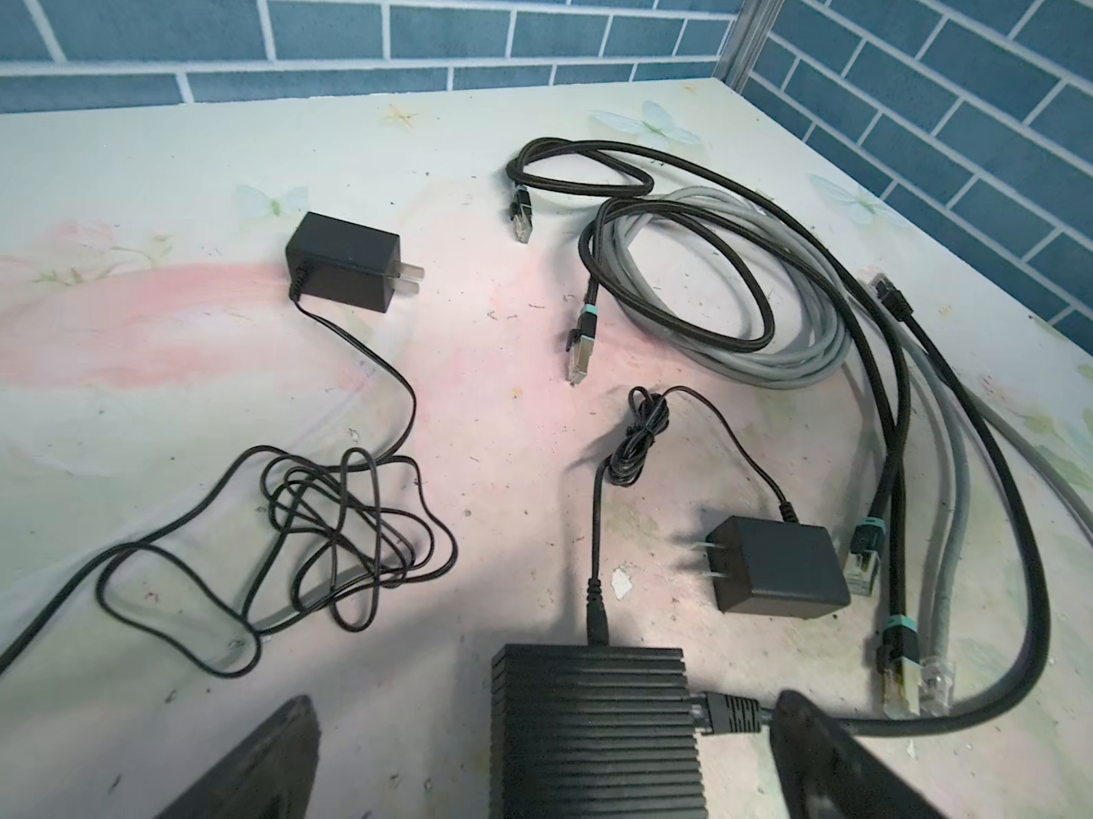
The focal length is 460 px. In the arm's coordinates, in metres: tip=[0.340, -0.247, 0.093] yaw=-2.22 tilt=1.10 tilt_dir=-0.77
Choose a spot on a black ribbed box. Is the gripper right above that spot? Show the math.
Black ribbed box: pixel (591, 726)
Where the gripper would land: (488, 744)
Offset right in the picture ≈ 0.033 m
Offset up in the picture ≈ 0.005 m
Picture right, in the arm's axes = (cos(yaw), sin(yaw)) = (cos(-2.22), sin(-2.22)) = (-0.605, -0.797)
Picture up, in the arm's axes = (-sin(yaw), cos(yaw)) = (0.797, -0.605)
Move = offset right · picture right + offset up · picture up = 0.033 · (-0.605, -0.797) + 0.005 · (0.797, -0.605) = (-0.016, -0.029) m
New position = tip + move = (0.340, -0.247) + (-0.016, -0.029) = (0.324, -0.276) m
Length of the move = √((-0.016)² + (-0.029)²) = 0.033 m
Lined up (within 0.02 m)? 0.033 ≥ 0.02, so no
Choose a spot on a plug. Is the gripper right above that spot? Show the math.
Plug: pixel (341, 257)
Where the gripper would land: (488, 744)
Offset right in the picture ≈ -0.087 m
Offset up in the picture ≈ 0.198 m
Picture right, in the arm's axes = (cos(yaw), sin(yaw)) = (cos(-2.22), sin(-2.22)) = (-0.605, -0.797)
Picture up, in the arm's axes = (-sin(yaw), cos(yaw)) = (0.797, -0.605)
Move = offset right · picture right + offset up · picture up = -0.087 · (-0.605, -0.797) + 0.198 · (0.797, -0.605) = (0.210, -0.050) m
New position = tip + move = (0.340, -0.247) + (0.210, -0.050) = (0.550, -0.297) m
Length of the move = √(0.210² + (-0.050)²) = 0.216 m
Lined up (within 0.02 m)? 0.216 ≥ 0.02, so no
